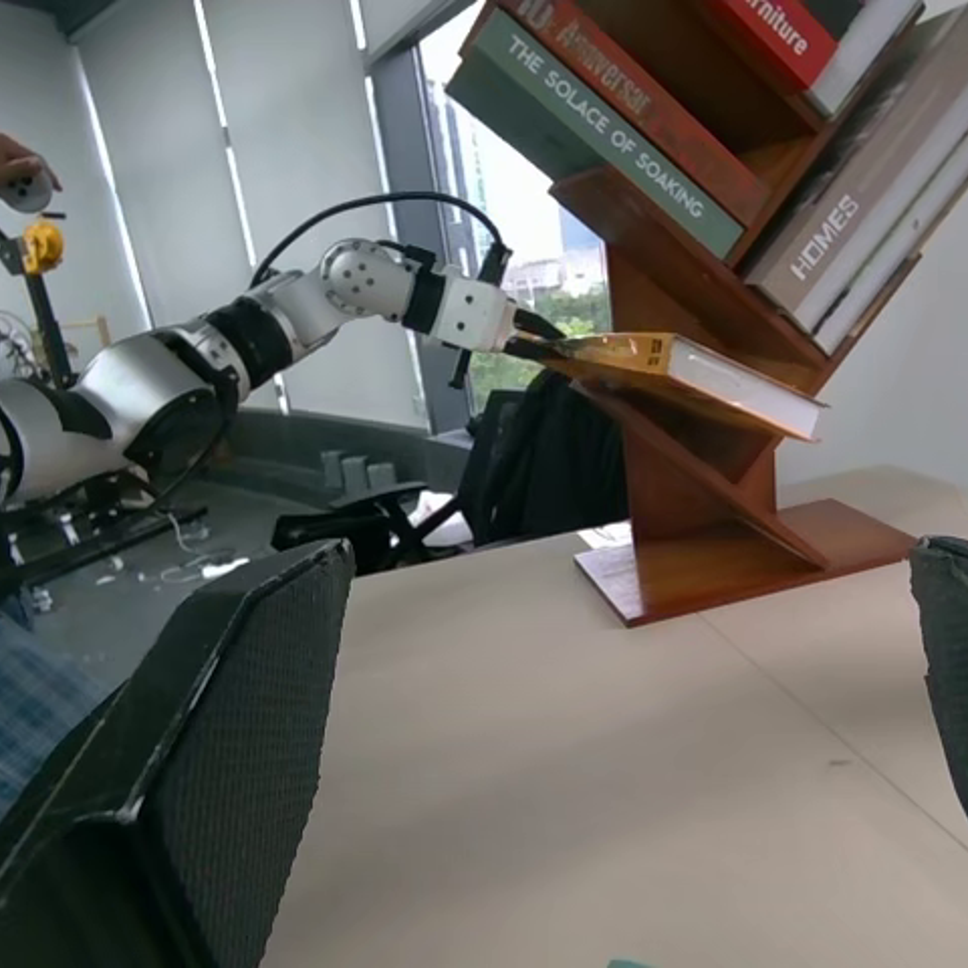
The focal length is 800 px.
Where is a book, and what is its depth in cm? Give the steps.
Position in the image: (511, 81)
Endpoints: (467, 45), (724, 256)
Size in pixels = sqrt((724 - 467)^2 + (256 - 45)^2) = 333 px
Physical size: about 20.3 cm
Distance = focal length * physical size / size in pixels = 800 * 20.3 / 333 = 48.8 cm
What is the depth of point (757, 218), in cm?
50.8
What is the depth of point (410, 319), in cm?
56.2
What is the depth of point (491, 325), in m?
0.572
